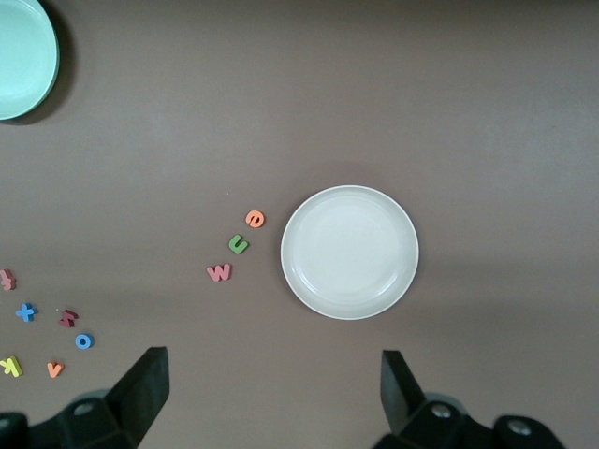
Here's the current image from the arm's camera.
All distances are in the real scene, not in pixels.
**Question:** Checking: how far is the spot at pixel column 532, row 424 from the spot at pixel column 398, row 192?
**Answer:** 0.455 m

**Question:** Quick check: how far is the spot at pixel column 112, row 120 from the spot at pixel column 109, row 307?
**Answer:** 0.294 m

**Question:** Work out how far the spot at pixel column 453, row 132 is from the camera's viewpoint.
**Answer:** 0.517 m

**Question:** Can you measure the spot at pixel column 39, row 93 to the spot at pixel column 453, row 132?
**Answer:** 0.610 m

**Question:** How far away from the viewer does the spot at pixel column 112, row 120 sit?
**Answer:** 0.542 m

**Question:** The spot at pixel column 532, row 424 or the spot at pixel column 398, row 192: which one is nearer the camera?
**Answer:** the spot at pixel column 532, row 424

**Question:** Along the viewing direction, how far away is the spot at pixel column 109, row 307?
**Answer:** 0.580 m

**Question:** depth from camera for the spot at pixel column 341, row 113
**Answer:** 0.523 m

